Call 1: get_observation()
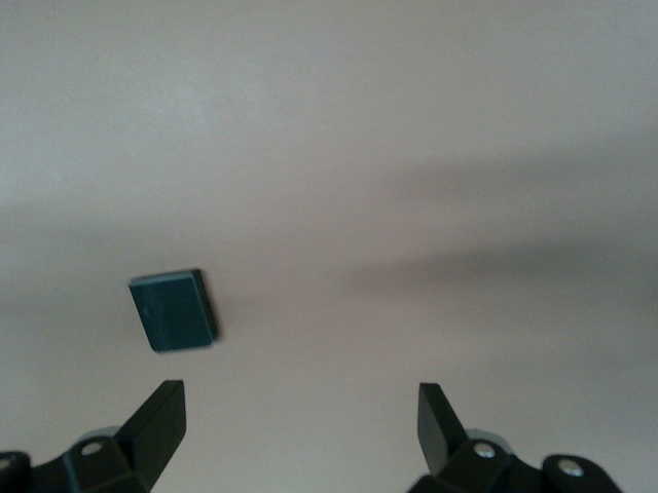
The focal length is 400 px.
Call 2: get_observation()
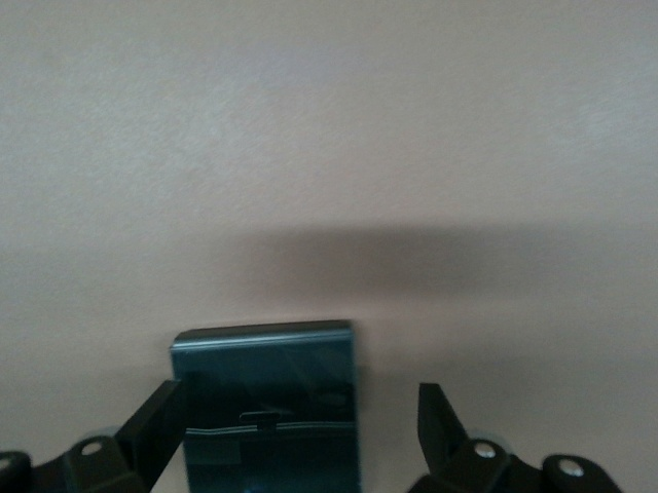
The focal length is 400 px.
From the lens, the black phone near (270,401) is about 15.7 cm away.
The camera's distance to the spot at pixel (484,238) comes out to 16.8 cm.
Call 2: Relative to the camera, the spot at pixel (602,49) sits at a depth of 15.9 cm.
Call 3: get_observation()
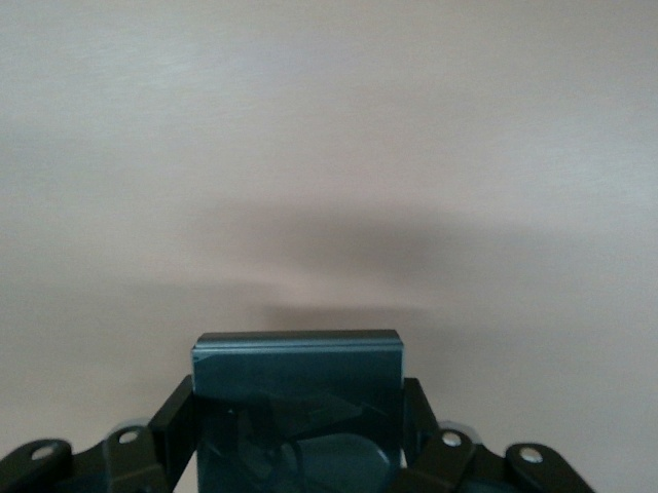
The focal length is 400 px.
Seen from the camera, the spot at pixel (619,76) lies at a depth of 19.9 cm.
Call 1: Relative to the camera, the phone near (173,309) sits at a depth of 40.2 cm.
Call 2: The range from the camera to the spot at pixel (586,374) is 17.7 cm.
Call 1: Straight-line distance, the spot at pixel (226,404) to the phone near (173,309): 13.2 cm.
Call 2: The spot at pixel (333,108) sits 15.9 cm from the camera.
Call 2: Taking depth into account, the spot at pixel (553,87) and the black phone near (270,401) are 17.0 cm apart.
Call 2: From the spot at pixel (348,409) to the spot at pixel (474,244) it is 8.6 cm.
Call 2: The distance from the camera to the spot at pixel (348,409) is 15.8 cm.
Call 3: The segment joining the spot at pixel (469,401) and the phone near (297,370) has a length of 14.3 cm.
